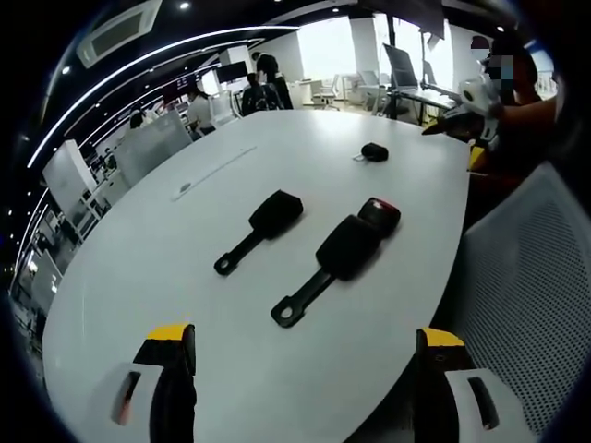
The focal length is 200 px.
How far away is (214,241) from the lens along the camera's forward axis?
0.304 metres

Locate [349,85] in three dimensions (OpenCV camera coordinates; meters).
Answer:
(0.894, -2.982, 3.004)

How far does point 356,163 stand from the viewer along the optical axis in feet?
1.266

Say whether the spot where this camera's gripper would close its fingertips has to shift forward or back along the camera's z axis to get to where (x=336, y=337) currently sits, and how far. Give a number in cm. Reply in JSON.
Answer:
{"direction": "forward", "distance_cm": 6.6}

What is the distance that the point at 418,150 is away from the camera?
399mm

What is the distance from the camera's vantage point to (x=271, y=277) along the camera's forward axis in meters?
0.243

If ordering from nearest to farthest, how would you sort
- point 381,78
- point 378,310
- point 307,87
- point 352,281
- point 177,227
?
point 378,310 → point 352,281 → point 177,227 → point 381,78 → point 307,87

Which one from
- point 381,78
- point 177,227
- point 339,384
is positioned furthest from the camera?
point 381,78

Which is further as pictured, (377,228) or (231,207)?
(231,207)

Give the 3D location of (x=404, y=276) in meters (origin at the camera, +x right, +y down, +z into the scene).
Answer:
(0.119, 0.051, 0.211)

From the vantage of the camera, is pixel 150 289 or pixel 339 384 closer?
pixel 339 384

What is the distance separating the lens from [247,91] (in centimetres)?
217.3

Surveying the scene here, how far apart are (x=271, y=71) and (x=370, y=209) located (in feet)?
11.057

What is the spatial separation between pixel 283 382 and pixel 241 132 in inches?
32.91

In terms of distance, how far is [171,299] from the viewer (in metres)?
0.240

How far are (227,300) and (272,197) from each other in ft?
0.551

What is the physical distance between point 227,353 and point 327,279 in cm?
14.9

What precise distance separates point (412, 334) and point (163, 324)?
0.326 meters

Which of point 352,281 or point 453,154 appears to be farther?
point 453,154

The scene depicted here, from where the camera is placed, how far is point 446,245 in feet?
0.731

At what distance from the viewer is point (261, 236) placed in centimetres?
27.3

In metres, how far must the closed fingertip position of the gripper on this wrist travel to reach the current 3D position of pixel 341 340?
0.087

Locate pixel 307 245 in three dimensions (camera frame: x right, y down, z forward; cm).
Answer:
(0.4, 1.6, 26.6)

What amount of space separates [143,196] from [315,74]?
436.7 centimetres

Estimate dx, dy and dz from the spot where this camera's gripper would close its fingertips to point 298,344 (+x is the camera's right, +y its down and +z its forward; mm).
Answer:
(-10, 57, 67)

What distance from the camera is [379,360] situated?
15.6 centimetres

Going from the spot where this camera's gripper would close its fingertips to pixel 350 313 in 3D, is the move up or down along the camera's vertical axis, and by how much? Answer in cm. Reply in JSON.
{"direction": "down", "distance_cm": 2.7}
